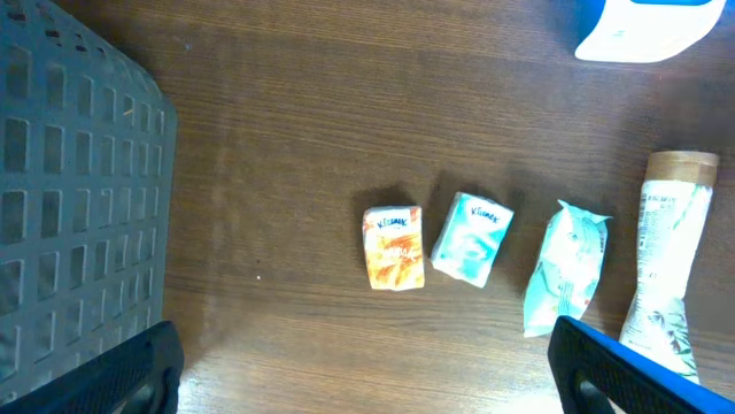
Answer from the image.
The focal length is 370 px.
Does the teal tissue pack at x=478, y=219 fit in 0.073 m of space side to side?

yes

Let's figure out how wide the orange pack at x=392, y=223 is.

0.053 m

Estimate the distance from the camera to the teal tissue pack at x=478, y=219.

0.338 m

